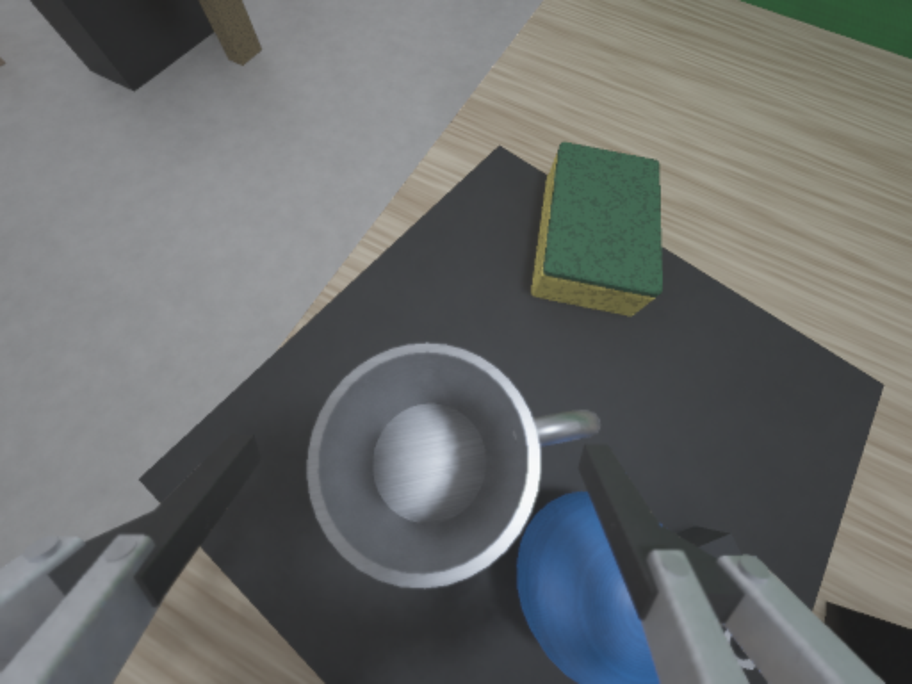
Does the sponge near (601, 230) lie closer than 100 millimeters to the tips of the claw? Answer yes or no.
No.

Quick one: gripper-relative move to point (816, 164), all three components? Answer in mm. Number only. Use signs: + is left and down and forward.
[-306, -81, 247]

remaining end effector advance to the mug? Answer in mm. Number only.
58

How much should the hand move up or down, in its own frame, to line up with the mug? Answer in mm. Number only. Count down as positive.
64

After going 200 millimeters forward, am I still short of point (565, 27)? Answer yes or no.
Yes.

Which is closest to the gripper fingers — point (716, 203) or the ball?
ball

